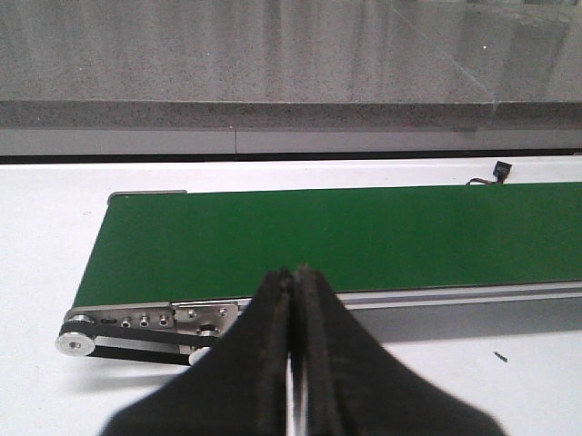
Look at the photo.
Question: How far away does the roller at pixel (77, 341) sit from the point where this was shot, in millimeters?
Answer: 331 mm

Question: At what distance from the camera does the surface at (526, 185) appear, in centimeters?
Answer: 51.8 cm

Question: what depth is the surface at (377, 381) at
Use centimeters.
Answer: 6.7 cm

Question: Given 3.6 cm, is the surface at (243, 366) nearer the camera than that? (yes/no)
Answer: no

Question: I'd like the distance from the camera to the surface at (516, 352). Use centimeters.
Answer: 41.8 cm

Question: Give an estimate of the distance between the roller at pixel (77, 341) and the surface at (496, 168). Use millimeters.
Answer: 591 mm

